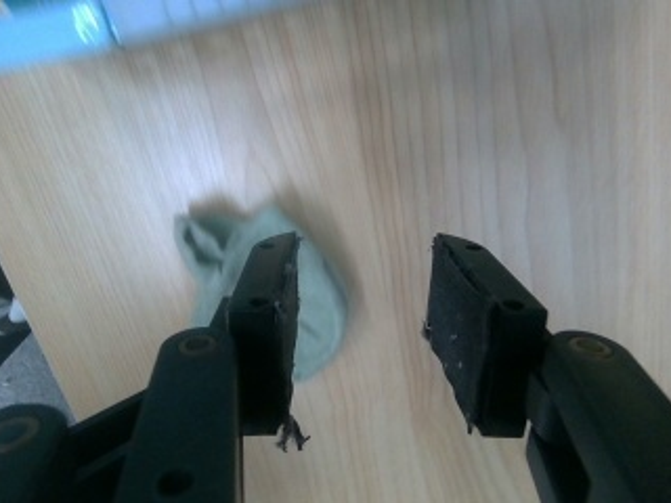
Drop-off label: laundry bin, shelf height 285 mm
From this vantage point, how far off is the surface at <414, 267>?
approx. 21.0 centimetres

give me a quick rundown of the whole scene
A black two-jaw gripper is open over a light wood-grain surface. A crumpled grey-green cloth item that looks like a sock lies partly behind the left jaw. Part of a light blue object shows at the top left, and the view is a bit blurry.

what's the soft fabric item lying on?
It's lying on a light wood-grain surface.

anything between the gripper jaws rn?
Nothing, the jaws are open and empty.

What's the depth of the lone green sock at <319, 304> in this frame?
approx. 20.7 centimetres

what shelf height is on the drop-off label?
The label gives a shelf height of 285 mm.

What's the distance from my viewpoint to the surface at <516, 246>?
approx. 20.8 centimetres

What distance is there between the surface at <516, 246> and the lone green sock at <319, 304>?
approx. 9.3 centimetres

